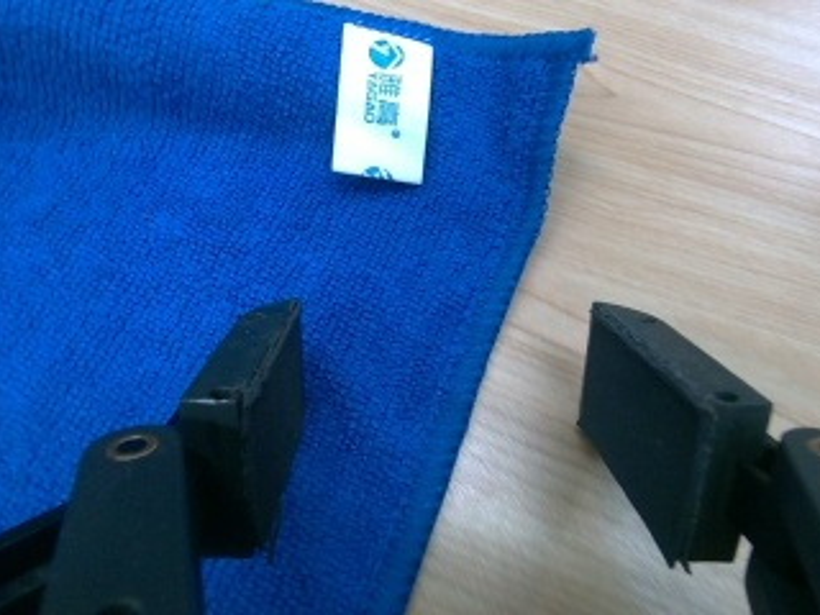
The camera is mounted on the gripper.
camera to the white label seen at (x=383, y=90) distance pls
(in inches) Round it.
5
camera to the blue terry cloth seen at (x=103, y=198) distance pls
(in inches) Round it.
5
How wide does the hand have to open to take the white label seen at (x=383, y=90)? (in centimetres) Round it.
2
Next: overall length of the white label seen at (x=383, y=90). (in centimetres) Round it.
3
